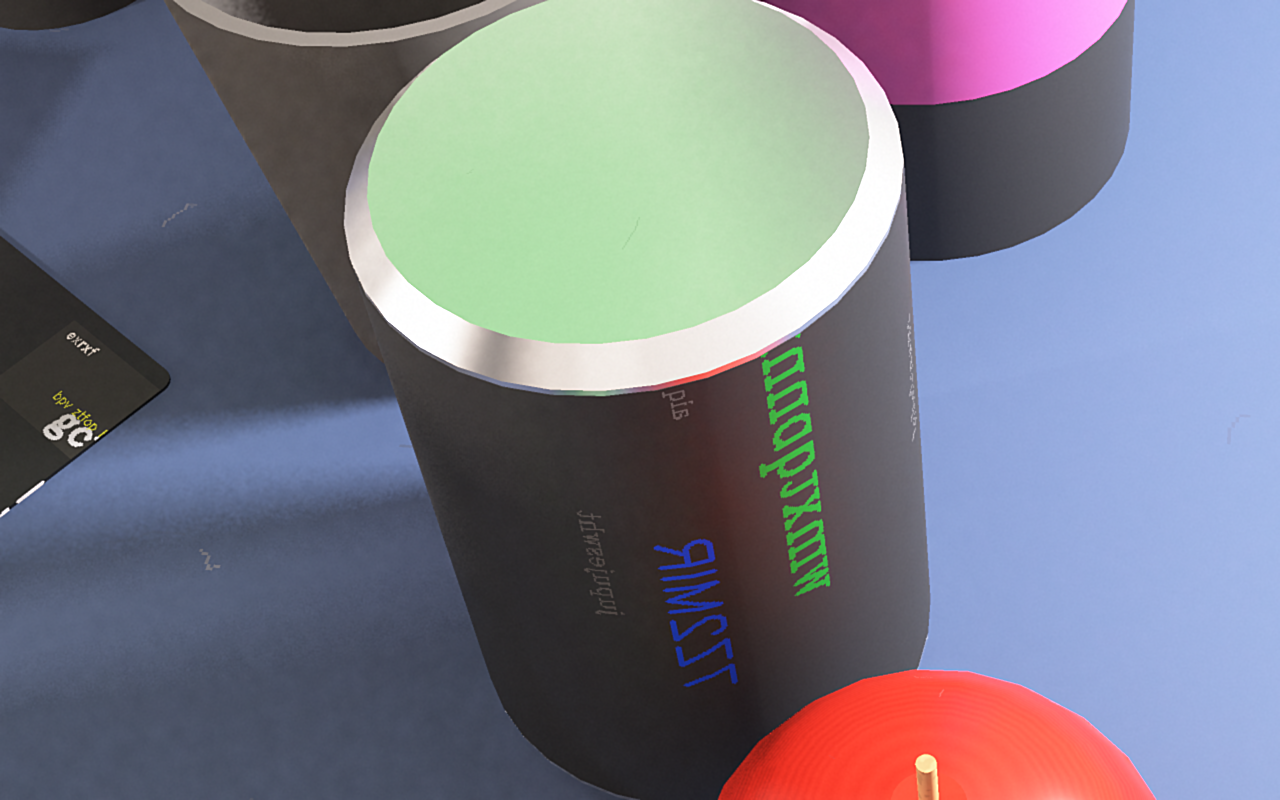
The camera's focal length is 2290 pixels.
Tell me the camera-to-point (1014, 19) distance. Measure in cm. 38.4
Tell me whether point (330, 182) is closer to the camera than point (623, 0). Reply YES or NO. NO
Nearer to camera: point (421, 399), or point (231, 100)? point (421, 399)
